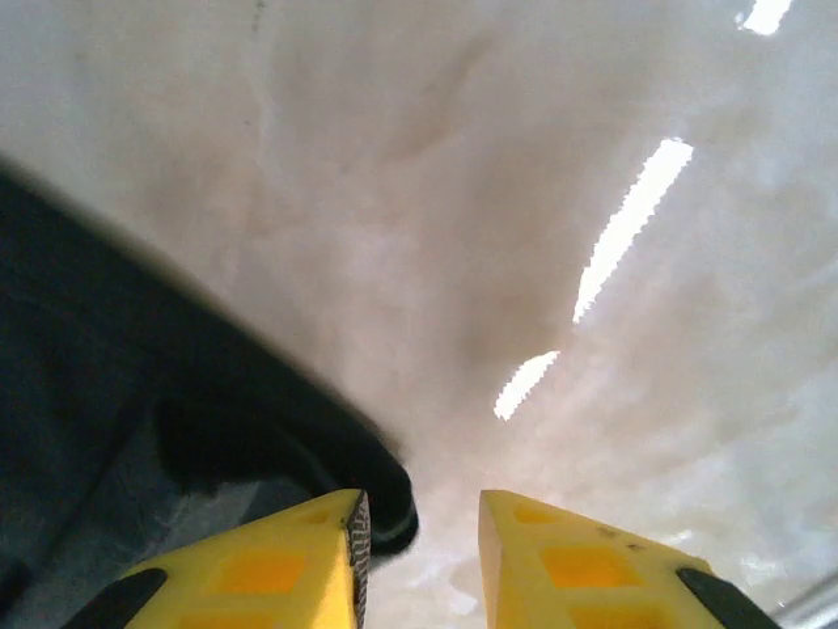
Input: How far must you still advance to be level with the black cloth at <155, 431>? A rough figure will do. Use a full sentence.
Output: The fingertips would draw level with the black cloth at <155, 431> after a forward move of 18 mm.
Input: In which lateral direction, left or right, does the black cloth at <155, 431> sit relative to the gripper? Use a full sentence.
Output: In the photo, the black cloth at <155, 431> is found to the left of the gripper.
